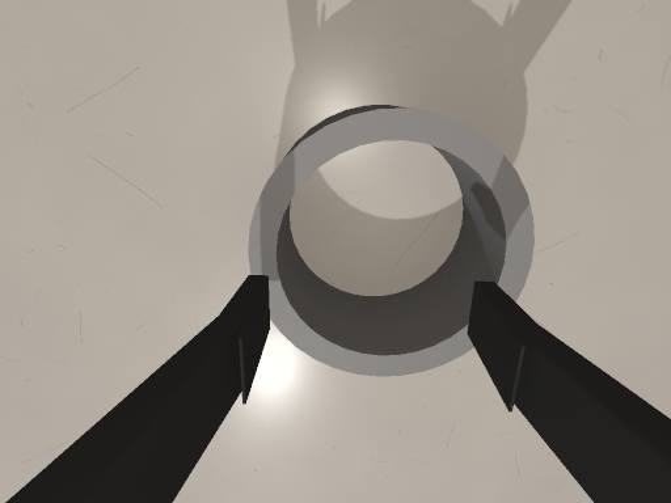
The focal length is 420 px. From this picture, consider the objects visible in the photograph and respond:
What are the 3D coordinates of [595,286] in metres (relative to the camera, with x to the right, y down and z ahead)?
(0.122, 0.016, 0.197)

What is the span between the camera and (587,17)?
0.518 ft

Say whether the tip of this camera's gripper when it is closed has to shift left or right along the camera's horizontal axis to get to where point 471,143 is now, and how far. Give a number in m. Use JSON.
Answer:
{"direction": "right", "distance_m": 0.030}

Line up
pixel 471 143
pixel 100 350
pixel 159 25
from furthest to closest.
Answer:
pixel 100 350 > pixel 159 25 > pixel 471 143

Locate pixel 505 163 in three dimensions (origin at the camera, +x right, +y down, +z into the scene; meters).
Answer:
(0.052, -0.027, 0.129)

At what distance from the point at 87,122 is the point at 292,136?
0.08 metres

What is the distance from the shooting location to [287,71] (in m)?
0.16

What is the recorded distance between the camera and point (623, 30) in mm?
160

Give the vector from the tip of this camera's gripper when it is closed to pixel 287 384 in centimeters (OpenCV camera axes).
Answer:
(-3.5, 5.1, 8.5)

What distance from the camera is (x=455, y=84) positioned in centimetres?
16.5

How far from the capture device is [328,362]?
15.3 centimetres

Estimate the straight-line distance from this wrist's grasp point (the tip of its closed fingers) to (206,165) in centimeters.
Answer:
9.5

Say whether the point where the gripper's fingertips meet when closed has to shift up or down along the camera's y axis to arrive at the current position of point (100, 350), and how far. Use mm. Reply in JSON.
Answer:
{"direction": "down", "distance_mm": 32}

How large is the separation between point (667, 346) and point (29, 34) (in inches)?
12.30

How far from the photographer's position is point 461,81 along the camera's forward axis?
16.5cm

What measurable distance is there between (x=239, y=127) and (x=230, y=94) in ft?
0.04

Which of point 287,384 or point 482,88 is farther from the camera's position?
point 287,384

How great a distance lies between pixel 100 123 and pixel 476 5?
0.502ft

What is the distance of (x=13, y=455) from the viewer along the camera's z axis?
22.9cm

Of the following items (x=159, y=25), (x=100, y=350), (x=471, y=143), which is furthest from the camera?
(x=100, y=350)

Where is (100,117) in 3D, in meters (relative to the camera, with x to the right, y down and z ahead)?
(-0.094, -0.054, 0.168)

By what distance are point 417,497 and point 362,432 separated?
58 millimetres

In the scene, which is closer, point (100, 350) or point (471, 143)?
point (471, 143)

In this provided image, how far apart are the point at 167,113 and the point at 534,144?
150 millimetres

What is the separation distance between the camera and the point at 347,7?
0.16m

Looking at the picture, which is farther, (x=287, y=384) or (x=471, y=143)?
(x=287, y=384)

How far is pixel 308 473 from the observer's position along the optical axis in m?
0.24
